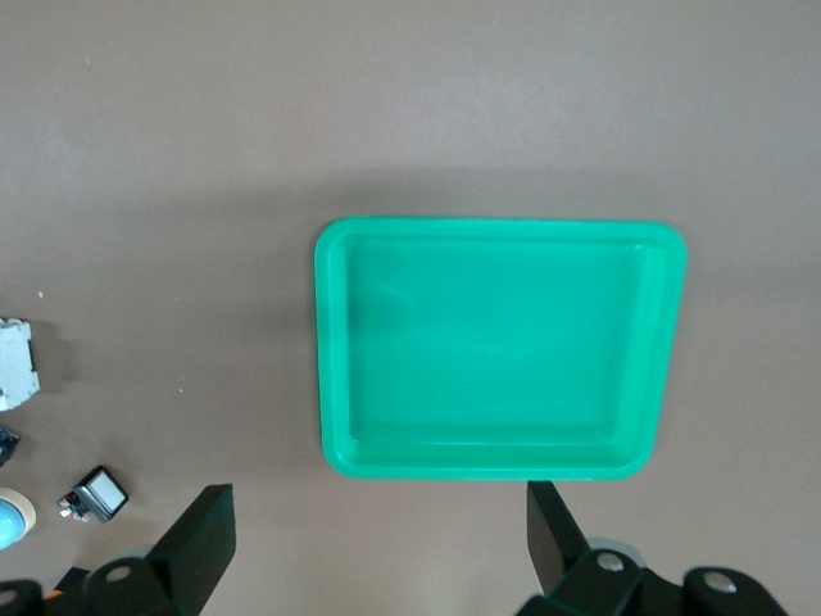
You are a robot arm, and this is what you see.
Operator: Ignore everything else; how wide is the green tray? (in centimeters) A rough figure will do.
Robot: approx. 33cm
Operator: Depth estimate for the green tray, please. (in centimeters) A rough figure will do.
Robot: approx. 49cm
